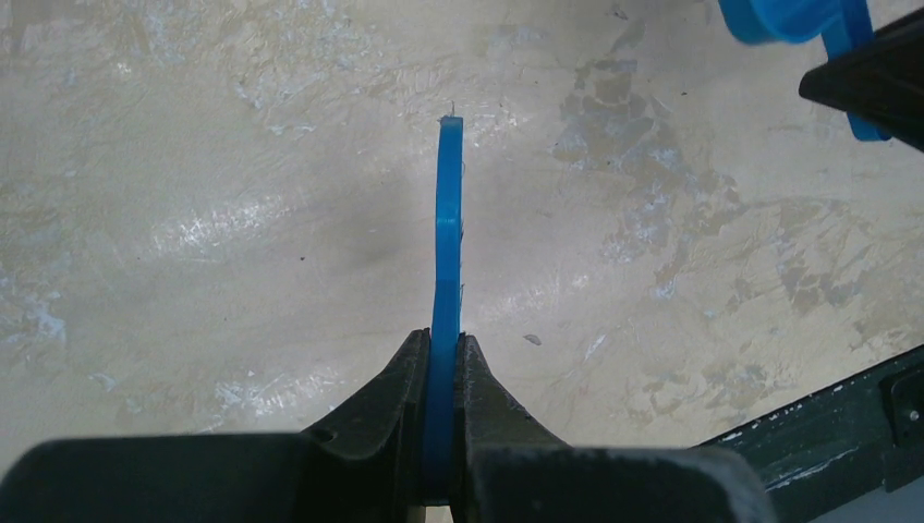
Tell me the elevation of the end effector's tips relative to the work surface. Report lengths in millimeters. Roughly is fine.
172 millimetres.
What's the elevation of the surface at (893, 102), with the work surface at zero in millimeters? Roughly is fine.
142 millimetres.
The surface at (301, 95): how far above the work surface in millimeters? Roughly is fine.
0 millimetres.
